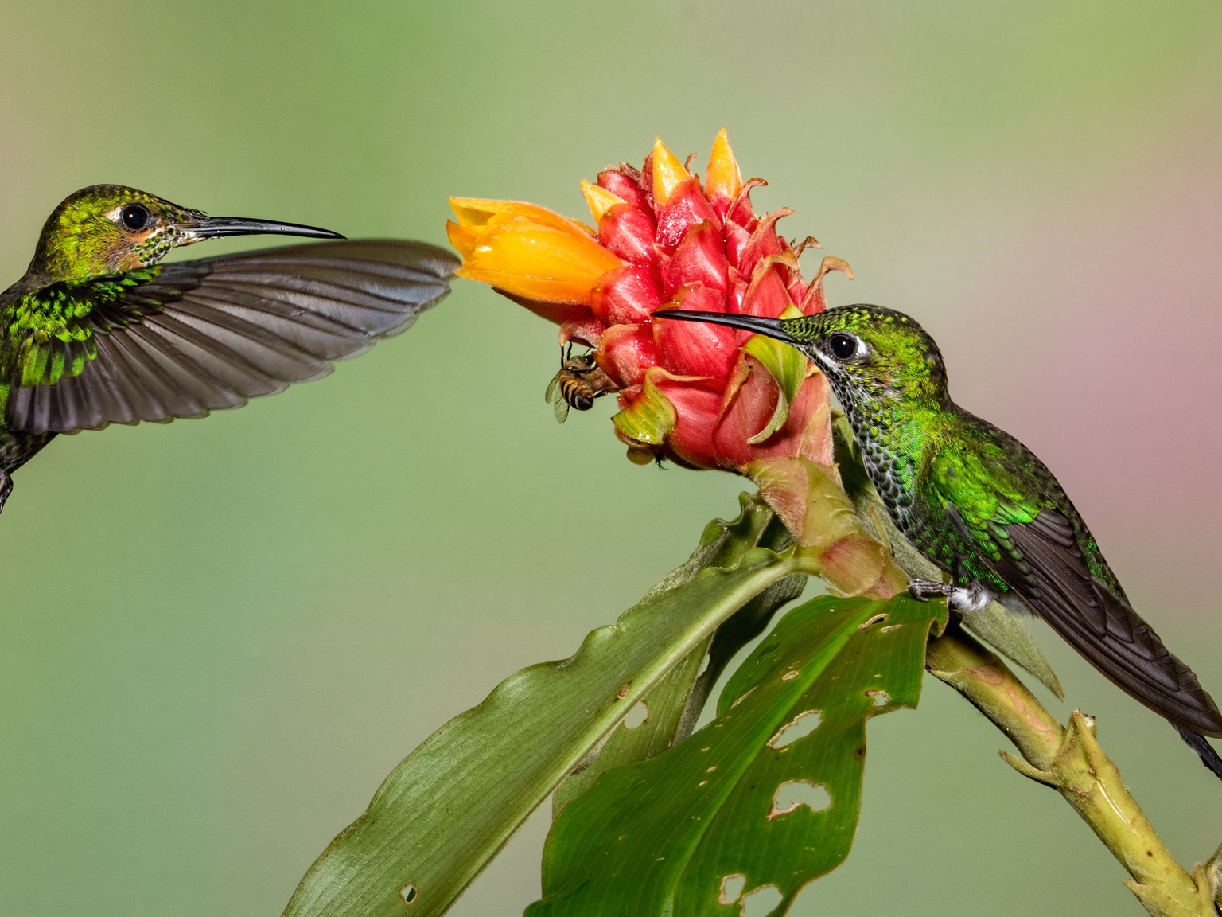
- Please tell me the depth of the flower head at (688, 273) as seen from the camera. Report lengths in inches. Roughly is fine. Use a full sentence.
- The flower head at (688, 273) is at a depth of 10 inches.
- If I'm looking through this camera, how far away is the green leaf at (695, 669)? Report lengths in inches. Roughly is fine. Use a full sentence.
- Along the camera's viewing axis, the green leaf at (695, 669) is 10 inches out.
